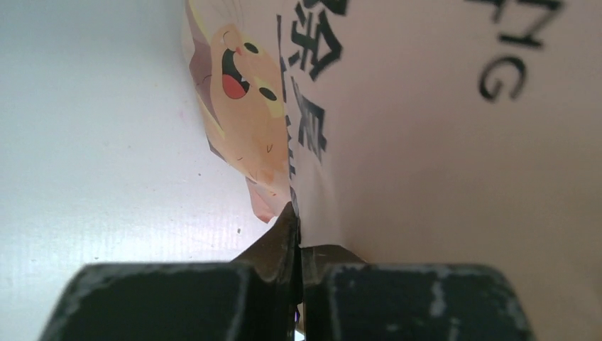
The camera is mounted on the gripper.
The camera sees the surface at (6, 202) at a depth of 20 centimetres.
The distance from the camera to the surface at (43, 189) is 21 centimetres.
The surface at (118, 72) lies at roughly 21 centimetres from the camera.
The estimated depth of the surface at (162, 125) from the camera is 24 centimetres.
